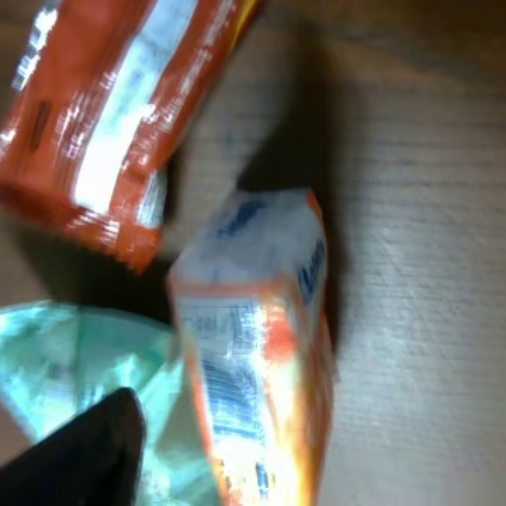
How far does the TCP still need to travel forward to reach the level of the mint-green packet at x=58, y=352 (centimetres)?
About 3.6 centimetres
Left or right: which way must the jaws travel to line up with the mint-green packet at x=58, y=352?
Left
